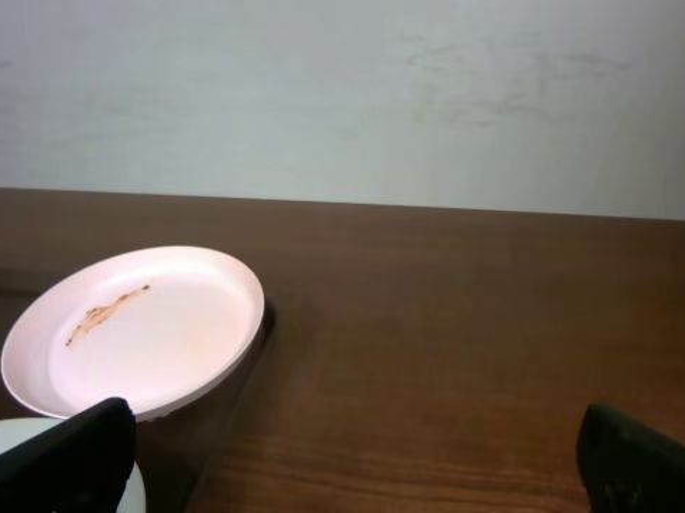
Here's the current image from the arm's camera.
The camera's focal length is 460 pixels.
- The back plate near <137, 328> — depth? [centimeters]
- 38.0 cm
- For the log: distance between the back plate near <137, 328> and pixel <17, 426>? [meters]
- 0.116 m
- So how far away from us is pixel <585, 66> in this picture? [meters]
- 0.510 m
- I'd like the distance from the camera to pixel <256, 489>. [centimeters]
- 26.6 cm
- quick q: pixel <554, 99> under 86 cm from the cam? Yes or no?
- yes
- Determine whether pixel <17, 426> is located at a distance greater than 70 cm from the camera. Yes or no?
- no
